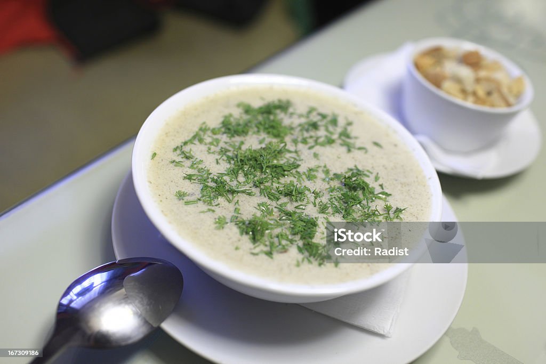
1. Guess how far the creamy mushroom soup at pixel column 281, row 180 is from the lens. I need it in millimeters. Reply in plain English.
Depth: 353 mm.
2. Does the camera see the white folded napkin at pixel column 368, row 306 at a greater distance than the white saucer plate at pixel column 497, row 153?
no
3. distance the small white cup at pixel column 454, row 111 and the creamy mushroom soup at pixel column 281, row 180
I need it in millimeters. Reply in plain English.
Close to 134 mm.
